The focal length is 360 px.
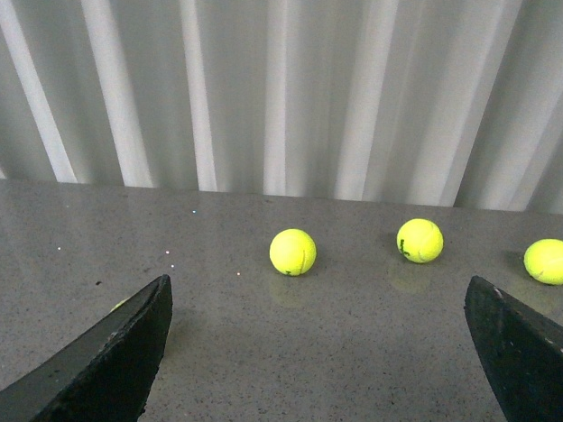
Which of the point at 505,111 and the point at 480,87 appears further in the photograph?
the point at 505,111

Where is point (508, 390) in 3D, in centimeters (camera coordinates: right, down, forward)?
(5.3, 4.2, 8.3)

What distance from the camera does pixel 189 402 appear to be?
35.8 cm

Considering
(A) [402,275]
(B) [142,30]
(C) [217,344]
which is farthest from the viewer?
(B) [142,30]

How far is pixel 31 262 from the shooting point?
532 mm

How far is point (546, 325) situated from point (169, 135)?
0.723 metres

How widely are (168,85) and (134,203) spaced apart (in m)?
0.231

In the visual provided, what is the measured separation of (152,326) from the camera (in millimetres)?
87

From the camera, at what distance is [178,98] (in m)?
0.672

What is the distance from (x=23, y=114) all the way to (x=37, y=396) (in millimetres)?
825

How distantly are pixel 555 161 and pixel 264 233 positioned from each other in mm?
584

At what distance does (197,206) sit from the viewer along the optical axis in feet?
2.293

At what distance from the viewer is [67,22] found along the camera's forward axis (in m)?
0.614

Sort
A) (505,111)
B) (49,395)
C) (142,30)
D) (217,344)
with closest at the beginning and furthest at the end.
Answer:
(49,395) < (217,344) < (142,30) < (505,111)

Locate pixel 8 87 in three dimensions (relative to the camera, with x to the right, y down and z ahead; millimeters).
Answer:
(-509, -230, 672)

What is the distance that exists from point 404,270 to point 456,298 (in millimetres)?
82

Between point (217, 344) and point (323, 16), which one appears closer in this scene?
point (217, 344)

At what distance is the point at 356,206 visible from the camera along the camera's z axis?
0.726 m

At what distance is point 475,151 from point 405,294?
0.369 m

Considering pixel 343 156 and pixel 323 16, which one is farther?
pixel 343 156

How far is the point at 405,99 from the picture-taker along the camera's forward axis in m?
0.658

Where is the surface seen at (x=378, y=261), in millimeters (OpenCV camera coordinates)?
(155, 81, 572)

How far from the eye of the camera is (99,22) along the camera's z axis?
0.581 meters
